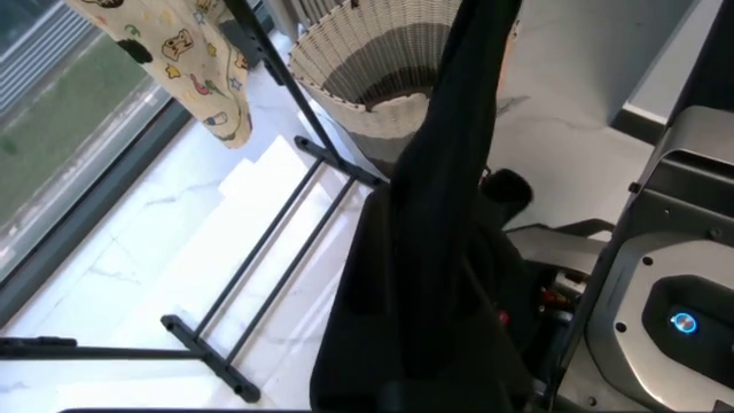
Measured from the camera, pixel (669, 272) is 29.0 centimetres away.
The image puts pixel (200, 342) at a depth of 111.9 centimetres.
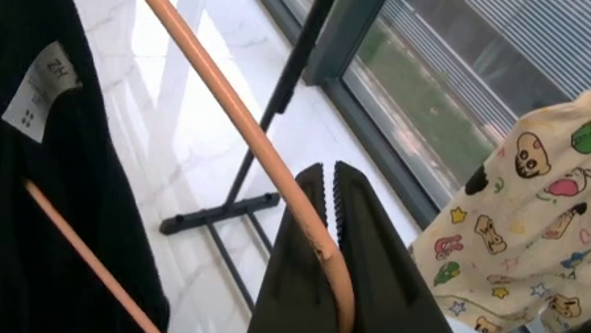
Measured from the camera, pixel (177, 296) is 110.2 centimetres away.
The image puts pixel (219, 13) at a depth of 204.8 centimetres.
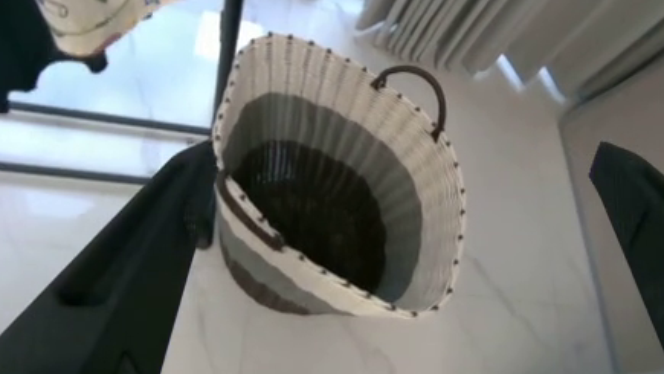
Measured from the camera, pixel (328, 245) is 112.3 centimetres away.
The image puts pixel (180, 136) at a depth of 118.4 centimetres.
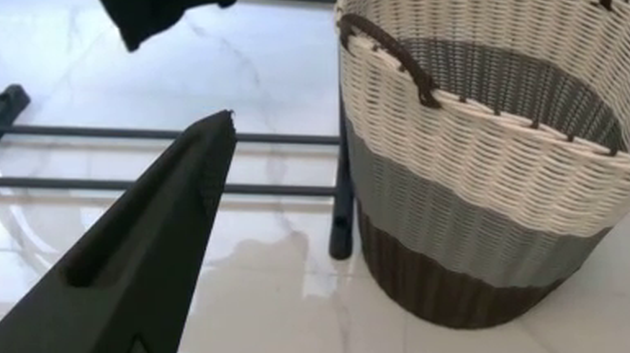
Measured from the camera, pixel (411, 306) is 82.7 centimetres away.
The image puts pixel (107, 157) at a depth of 110.7 centimetres.
